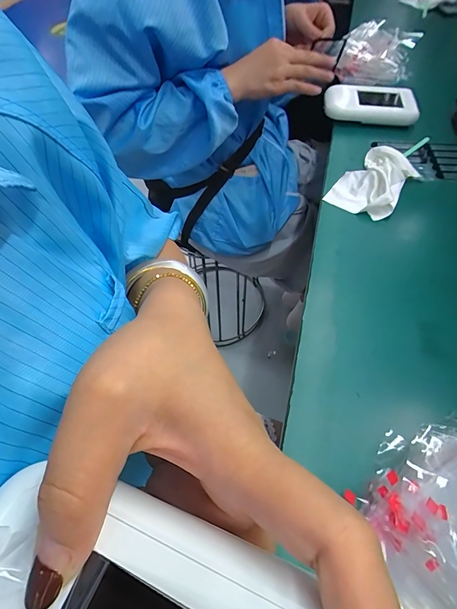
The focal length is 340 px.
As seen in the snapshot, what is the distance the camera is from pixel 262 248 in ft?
2.531

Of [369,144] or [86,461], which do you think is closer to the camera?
[86,461]

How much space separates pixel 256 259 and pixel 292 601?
739 millimetres

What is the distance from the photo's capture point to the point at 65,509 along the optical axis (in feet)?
0.311

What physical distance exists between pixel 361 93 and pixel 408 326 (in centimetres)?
41.6

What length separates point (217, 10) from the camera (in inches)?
17.52

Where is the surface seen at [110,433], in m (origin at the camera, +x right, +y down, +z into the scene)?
(-0.035, 0.039, 0.103)

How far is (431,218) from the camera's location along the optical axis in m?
0.490

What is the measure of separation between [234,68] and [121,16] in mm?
174

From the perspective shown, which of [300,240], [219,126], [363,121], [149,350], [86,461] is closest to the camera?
[86,461]

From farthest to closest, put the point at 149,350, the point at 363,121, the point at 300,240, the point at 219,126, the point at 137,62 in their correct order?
the point at 300,240 → the point at 363,121 → the point at 219,126 → the point at 137,62 → the point at 149,350

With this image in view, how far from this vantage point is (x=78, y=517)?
0.096m

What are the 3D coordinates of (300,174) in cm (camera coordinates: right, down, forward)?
(16.3, -29.7, 78.4)

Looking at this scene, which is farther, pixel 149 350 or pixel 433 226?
pixel 433 226

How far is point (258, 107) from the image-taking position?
0.618 m

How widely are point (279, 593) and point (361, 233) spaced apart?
45.4 centimetres

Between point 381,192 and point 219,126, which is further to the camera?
point 219,126

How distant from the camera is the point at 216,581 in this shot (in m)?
0.093

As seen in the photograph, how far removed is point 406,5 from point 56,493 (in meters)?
1.312

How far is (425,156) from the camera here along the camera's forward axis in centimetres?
53.9

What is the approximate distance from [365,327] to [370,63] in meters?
0.547

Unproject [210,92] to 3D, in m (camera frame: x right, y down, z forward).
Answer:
(-0.025, -0.297, 0.482)

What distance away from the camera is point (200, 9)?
442 millimetres
